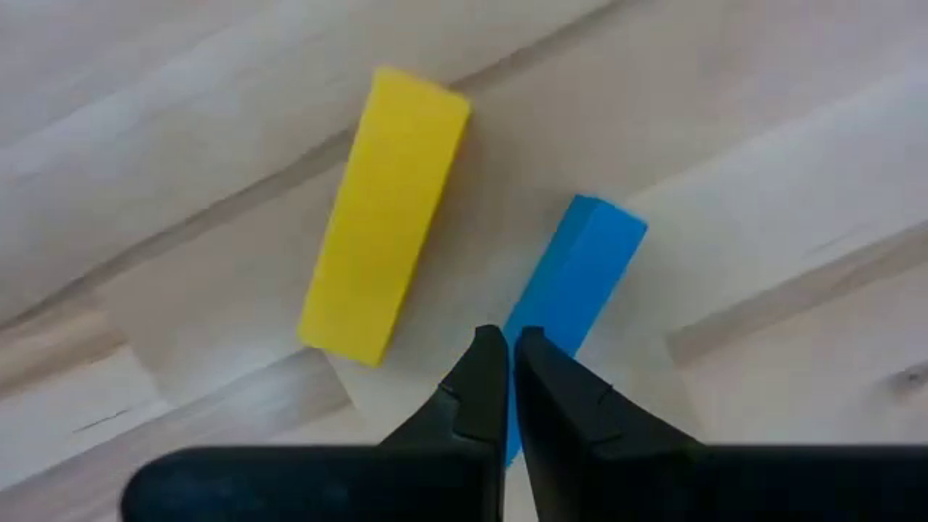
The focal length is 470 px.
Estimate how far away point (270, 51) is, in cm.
12.5
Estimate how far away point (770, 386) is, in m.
0.148
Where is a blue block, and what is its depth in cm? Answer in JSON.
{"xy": [598, 238], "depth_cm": 11.5}
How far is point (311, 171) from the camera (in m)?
0.132
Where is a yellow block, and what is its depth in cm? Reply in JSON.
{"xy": [413, 118], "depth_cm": 11.4}
